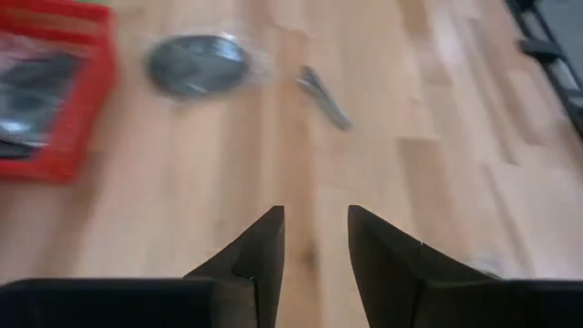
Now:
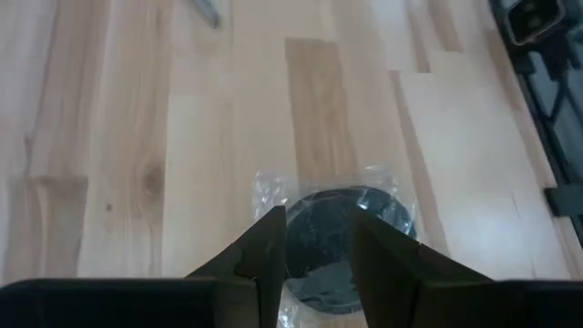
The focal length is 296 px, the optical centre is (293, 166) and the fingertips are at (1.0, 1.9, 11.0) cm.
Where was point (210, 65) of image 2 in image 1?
[343, 161]
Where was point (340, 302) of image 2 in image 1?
out of view
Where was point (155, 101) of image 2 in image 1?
[307, 192]
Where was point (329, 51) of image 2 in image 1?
[433, 148]
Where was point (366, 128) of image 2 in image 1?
[470, 217]
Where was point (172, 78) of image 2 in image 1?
[317, 173]
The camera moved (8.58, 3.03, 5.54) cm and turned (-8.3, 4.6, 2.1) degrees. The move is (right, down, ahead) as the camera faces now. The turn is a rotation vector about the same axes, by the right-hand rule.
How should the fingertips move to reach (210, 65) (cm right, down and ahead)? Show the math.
Match in image 1: (343, 161)
Lens distortion: small
Corrected for the turn = (343, 161) rotated by (8.3, -4.6, -2.1) degrees = (318, 117)
Disparity in x = 318 - 210 = 108 px
Pixels from centre = 318 - 293 = 25 px
Depth = (focal length · move right - pixels from centre · move ahead) / disparity = (296 · 8.58 - 25 · 5.54) / 108 = (2539.68 - 138.5) / 108 = 2401.18 / 108 = 22.2 cm
Right of the camera = (x - centre x) · depth / focal length = (210 - 293) · 22.2 / 296 = -6.2 cm
Down from the camera = (y - centre y) · depth / focal length = (65 - 166) · 22.2 / 296 = -7.6 cm
Offset = (right, down, depth) - fingertips = (-6.2, -7.6, 22.2) - (1.0, 1.9, 11.0) = (-7.2, -9.5, 11.2) cm
Between the fingers? no
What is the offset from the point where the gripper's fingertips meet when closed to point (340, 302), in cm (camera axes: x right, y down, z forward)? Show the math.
Match in image 1: out of view, so can't triangulate
Depth ≈ 17.2 cm
Right of the camera = (x - centre x) · depth / focal length = (340 - 293) · 17.2 / 296 = 2.7 cm
Down from the camera = (y - centre y) · depth / focal length = (302 - 166) · 17.2 / 296 = 7.9 cm
Offset = (right, down, depth) - fingertips = (2.7, 7.9, 17.2) - (1.0, 1.9, 11.0) = (1.7, 6.0, 6.2) cm
Between the fingers? no
